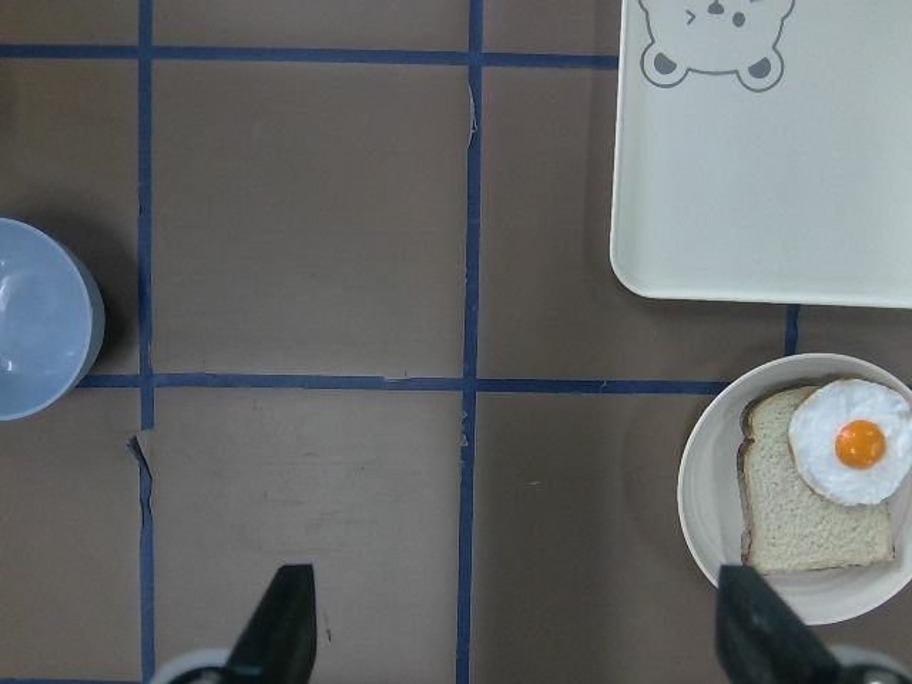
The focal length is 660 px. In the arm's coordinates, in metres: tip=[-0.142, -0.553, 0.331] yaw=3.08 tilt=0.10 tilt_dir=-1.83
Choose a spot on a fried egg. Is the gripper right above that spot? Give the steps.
Fried egg: at (850, 431)
Spot straight below the gripper: (471, 417)
Gap right in the image ≈ 0.267 m
Gap up in the image ≈ -0.014 m
Image right, in the arm's axes = (cos(yaw), sin(yaw)) = (cos(3.08), sin(3.08)) = (-0.998, 0.062)
Image up, in the arm's axes = (-sin(yaw), cos(yaw)) = (-0.062, -0.998)
Move = gap right × image right + gap up × image up = 0.267 × (-0.998, 0.062) + (-0.014) × (-0.062, -0.998) = (-0.266, 0.031) m
Goal = tip + move = (-0.142, -0.553) + (-0.266, 0.031) = (-0.408, -0.522) m
Length of the move = √((-0.266)² + 0.031²) = 0.268 m
Lined up (within 0.02 m)? 0.268 ≥ 0.02, so no
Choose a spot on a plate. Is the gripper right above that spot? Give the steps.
Plate: at (824, 597)
Spot straight below the gripper: (471, 417)
Gap right in the image ≈ 0.257 m
Gap up in the image ≈ -0.139 m
Image right, in the arm's axes = (cos(yaw), sin(yaw)) = (cos(3.08), sin(3.08)) = (-0.998, 0.062)
Image up, in the arm's axes = (-sin(yaw), cos(yaw)) = (-0.062, -0.998)
Move = gap right × image right + gap up × image up = 0.257 × (-0.998, 0.062) + (-0.139) × (-0.062, -0.998) = (-0.248, 0.155) m
Goal = tip + move = (-0.142, -0.553) + (-0.248, 0.155) = (-0.390, -0.398) m
Length of the move = √((-0.248)² + 0.155²) = 0.292 m
Lined up (within 0.02 m)? 0.292 ≥ 0.02, so no
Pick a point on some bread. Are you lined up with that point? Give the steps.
Bread: at (795, 530)
Spot straight below the gripper: (471, 417)
Gap right in the image ≈ 0.233 m
Gap up in the image ≈ -0.087 m
Image right, in the arm's axes = (cos(yaw), sin(yaw)) = (cos(3.08), sin(3.08)) = (-0.998, 0.062)
Image up, in the arm's axes = (-sin(yaw), cos(yaw)) = (-0.062, -0.998)
Move = gap right × image right + gap up × image up = 0.233 × (-0.998, 0.062) + (-0.087) × (-0.062, -0.998) = (-0.227, 0.101) m
Goal = tip + move = (-0.142, -0.553) + (-0.227, 0.101) = (-0.369, -0.452) m
Length of the move = √((-0.227)² + 0.101²) = 0.248 m
Lined up (within 0.02 m)? 0.248 ≥ 0.02, so no
